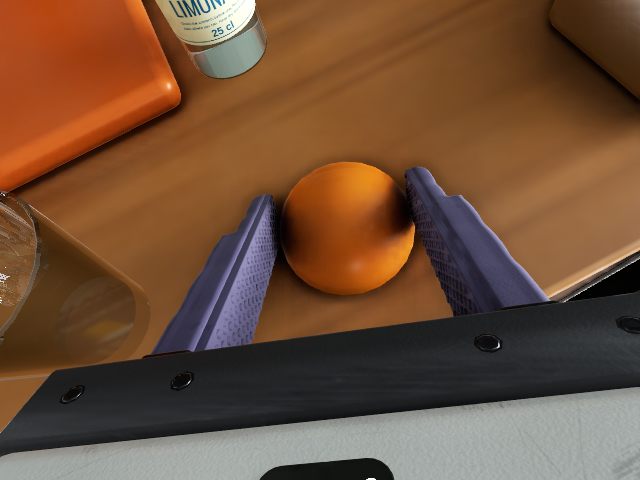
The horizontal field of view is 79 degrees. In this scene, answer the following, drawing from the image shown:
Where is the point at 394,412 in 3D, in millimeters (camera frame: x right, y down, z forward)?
(12, 28, 63)

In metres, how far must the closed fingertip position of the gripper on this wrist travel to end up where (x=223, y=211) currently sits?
0.073

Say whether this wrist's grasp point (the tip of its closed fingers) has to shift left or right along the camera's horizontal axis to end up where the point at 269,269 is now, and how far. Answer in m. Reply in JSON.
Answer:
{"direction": "left", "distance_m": 0.034}

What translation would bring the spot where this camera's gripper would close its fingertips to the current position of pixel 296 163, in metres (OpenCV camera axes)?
(-0.025, -0.026, 0.028)

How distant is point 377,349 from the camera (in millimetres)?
73

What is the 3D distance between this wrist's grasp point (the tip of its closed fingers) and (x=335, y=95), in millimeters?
85

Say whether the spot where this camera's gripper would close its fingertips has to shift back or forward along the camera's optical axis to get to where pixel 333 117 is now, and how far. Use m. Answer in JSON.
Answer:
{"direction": "forward", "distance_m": 0.036}

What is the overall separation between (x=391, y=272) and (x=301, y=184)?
2.50 inches

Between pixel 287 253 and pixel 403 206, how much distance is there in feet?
0.207

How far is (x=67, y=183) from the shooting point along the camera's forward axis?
261 millimetres

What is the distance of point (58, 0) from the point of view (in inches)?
11.87

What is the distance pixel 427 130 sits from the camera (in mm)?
227

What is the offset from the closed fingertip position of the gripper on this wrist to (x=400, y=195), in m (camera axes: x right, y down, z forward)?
(0.029, -0.002, -0.014)

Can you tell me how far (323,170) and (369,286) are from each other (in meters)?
0.063

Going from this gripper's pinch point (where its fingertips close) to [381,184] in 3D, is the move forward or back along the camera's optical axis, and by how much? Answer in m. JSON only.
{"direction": "back", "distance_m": 0.020}

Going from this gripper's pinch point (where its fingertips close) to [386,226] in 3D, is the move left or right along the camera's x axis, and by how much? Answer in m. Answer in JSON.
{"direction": "right", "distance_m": 0.020}

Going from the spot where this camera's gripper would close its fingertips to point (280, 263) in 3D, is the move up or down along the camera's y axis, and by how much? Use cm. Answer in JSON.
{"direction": "down", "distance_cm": 3.3}

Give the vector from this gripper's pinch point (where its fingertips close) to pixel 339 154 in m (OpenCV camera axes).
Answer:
(0.001, -0.031, 0.025)

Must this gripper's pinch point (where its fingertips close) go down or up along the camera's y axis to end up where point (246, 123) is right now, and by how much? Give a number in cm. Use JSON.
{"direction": "up", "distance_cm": 5.6}

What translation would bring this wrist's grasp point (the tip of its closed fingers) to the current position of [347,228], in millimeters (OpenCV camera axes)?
(1, 15, -31)
